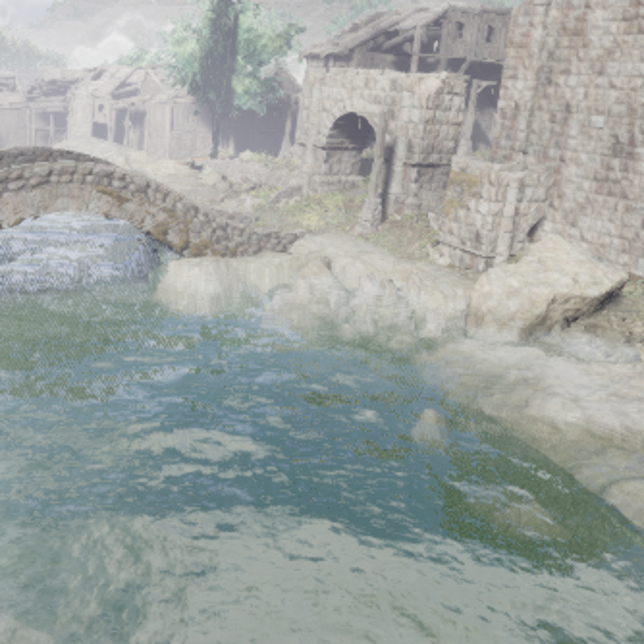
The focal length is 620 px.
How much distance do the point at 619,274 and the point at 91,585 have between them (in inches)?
615

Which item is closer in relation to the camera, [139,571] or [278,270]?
[139,571]

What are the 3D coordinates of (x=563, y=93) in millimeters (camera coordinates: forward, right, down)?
(21793, 8034, -7865)

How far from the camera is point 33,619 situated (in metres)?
8.77

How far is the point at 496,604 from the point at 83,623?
6180 millimetres

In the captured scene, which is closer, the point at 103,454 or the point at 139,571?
the point at 139,571

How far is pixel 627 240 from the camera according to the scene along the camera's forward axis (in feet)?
69.6

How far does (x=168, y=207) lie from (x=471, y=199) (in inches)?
415

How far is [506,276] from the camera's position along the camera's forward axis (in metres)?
18.5

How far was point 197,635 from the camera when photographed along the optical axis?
31.1ft

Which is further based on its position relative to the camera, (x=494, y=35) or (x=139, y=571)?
(x=494, y=35)

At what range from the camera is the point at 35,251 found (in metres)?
25.7

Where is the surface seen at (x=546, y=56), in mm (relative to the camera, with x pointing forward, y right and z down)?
(21959, 7645, -9283)

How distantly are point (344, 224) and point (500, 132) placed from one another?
7.25 m

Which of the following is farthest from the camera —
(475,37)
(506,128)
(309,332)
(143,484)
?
(475,37)

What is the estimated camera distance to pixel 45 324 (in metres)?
18.5

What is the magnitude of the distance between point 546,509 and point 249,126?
48.3 metres

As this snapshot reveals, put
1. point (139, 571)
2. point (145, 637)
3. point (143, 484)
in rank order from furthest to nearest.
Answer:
1. point (143, 484)
2. point (139, 571)
3. point (145, 637)

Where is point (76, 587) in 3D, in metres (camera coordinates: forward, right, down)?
(9.79, -3.86, 4.05)

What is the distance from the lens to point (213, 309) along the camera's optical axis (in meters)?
20.7

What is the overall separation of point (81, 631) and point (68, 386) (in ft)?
24.5

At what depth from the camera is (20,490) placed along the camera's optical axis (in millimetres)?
11533

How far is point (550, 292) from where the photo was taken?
712 inches
